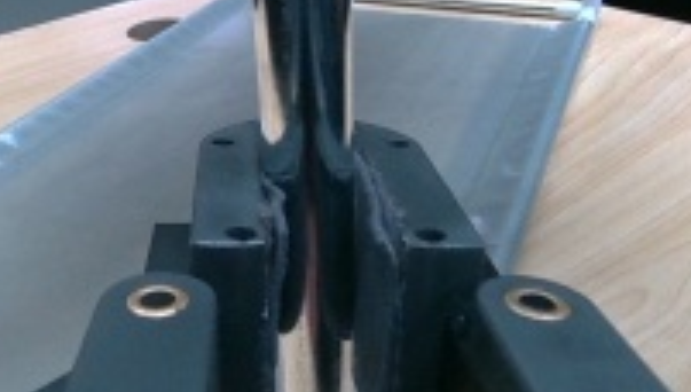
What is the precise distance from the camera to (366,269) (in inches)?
3.59

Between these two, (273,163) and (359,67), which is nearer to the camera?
(273,163)

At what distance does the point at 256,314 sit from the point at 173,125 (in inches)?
13.28

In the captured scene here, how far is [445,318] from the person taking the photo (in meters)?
0.082

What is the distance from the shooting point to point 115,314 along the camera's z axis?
0.069 metres

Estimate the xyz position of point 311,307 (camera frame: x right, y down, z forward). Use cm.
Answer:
(-0.5, 1.4, 9.6)

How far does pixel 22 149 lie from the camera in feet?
1.223

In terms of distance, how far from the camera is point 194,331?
6.8 cm

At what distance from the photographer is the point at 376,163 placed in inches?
3.83

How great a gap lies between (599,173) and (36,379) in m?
0.257

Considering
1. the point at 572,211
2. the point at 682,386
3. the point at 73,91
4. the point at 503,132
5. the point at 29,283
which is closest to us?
the point at 682,386

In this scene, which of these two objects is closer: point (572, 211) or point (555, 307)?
point (555, 307)

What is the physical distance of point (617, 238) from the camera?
1.033 ft

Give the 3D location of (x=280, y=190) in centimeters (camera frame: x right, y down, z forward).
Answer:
(-0.8, -0.1, 9.3)

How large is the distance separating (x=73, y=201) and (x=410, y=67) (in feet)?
0.752

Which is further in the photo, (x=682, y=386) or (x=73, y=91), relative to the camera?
(x=73, y=91)

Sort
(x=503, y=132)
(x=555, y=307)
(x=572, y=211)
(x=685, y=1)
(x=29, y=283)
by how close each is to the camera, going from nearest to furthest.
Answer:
(x=555, y=307), (x=29, y=283), (x=572, y=211), (x=503, y=132), (x=685, y=1)

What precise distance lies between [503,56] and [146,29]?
0.833 feet

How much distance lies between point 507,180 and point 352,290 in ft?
0.872

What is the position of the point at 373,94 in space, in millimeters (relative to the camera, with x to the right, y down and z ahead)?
(14, -59, 432)

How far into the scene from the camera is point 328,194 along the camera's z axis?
9.3cm

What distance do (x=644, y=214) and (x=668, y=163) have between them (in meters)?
0.050

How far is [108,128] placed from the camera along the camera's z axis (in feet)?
1.297
